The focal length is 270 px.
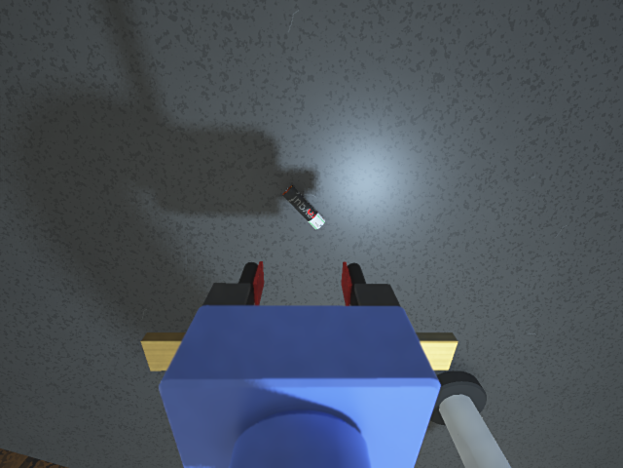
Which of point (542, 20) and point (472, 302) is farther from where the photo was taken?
point (472, 302)

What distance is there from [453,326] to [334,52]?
0.342m

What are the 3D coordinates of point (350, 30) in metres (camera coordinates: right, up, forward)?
(0.033, 0.170, 0.230)

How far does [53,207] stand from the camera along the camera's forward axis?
0.925ft

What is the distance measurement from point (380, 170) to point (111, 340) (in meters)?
0.389

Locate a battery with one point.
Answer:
(304, 207)

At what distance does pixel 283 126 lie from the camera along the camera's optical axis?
0.258m

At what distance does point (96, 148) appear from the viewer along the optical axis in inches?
10.28

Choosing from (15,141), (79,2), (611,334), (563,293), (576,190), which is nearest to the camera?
(79,2)

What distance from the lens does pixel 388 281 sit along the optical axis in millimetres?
327

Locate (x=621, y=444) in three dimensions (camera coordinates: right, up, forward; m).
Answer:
(0.524, -0.355, 0.464)

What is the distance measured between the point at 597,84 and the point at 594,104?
0.057 ft

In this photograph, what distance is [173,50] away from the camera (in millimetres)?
232

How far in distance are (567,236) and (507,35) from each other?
22.3cm

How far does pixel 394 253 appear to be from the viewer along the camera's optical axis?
31.3 centimetres

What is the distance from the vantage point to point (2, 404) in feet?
1.280

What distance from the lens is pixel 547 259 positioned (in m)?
0.321

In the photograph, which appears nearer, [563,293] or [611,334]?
[563,293]
